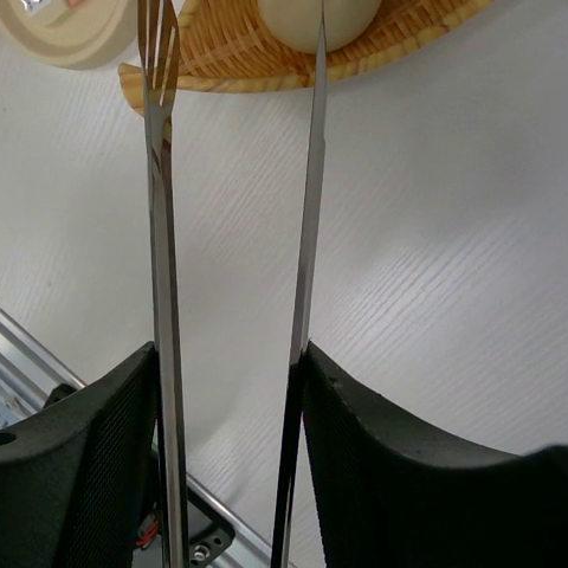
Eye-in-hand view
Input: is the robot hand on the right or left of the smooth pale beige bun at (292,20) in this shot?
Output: Left.
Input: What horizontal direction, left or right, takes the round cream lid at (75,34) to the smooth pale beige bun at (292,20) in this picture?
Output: Right.
